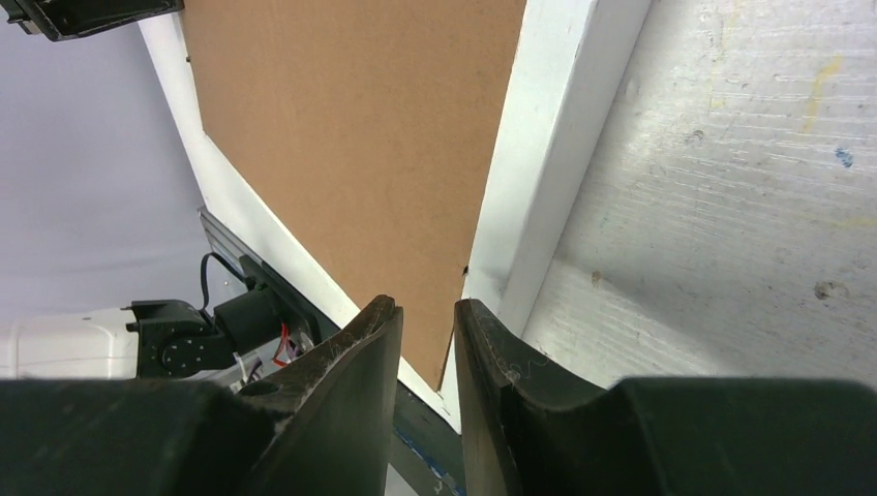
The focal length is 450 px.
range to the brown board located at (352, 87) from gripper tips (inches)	3.8
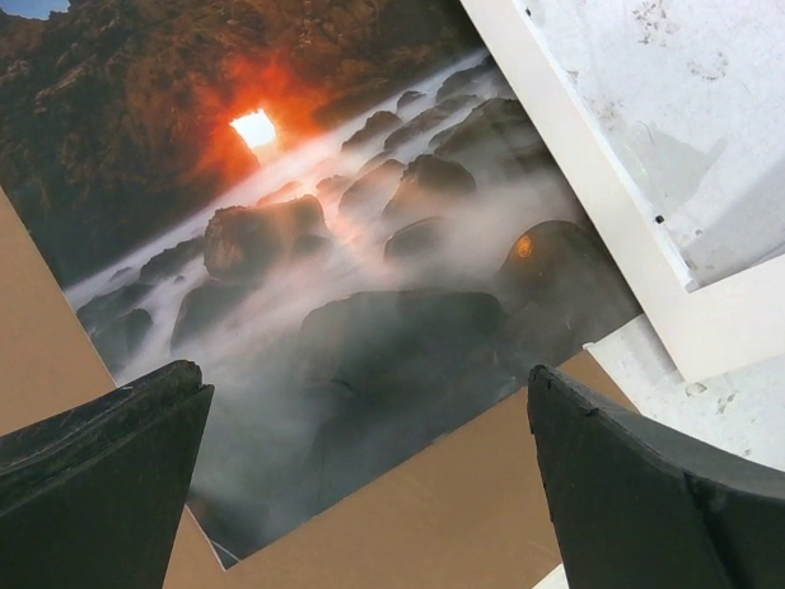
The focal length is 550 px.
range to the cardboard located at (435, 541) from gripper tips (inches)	8.7
